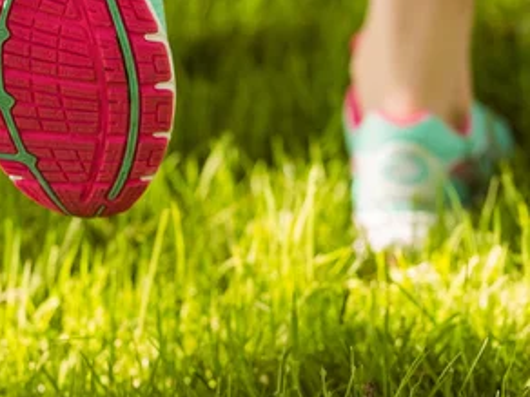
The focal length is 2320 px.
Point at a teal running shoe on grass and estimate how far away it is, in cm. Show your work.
Location: (418, 169)
Edges: (353, 198), (510, 131)
Size in pixels = √((510 - 353)² + (198 - 131)²) = 171 px
Actual size ≈ 9.9 cm
Distance from the camera = focal length · actual size / size in pixels = 2320 · 9.9 / 171 = 134.3 cm
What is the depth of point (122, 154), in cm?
107.7
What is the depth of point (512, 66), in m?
1.528
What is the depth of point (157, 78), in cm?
107.1
